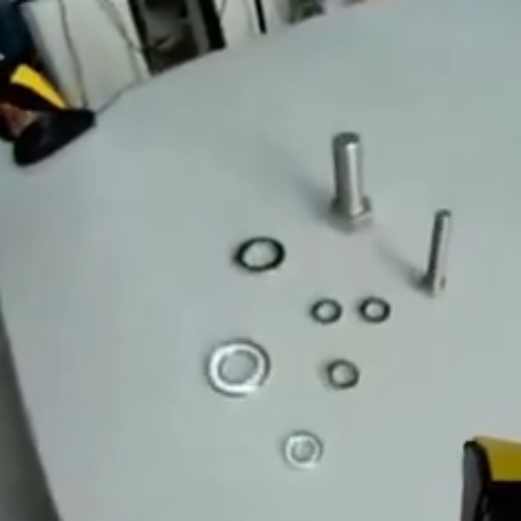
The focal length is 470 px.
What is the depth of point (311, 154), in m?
0.395
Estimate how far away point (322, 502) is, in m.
0.190
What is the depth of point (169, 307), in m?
0.307
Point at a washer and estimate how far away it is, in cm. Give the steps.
Position in the image: (238, 364)
Edges: (207, 368), (269, 368)
Size in pixels = 269 − 207 = 62 px
Real size ≈ 3.5 cm
Distance = focal length × real size ÷ size in pixels = 470 × 3.5 ÷ 62 = 26.5 cm
